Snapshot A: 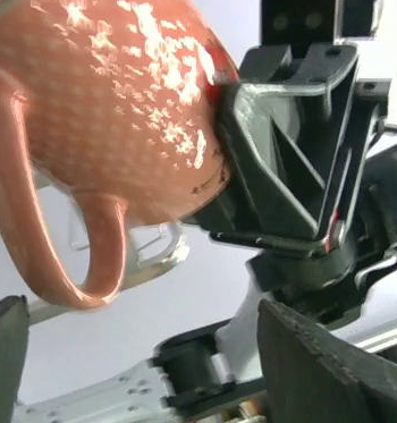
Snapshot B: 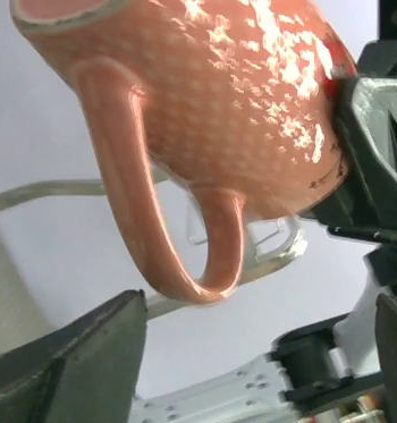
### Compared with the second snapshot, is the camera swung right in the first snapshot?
Yes

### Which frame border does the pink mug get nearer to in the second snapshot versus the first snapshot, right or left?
Right

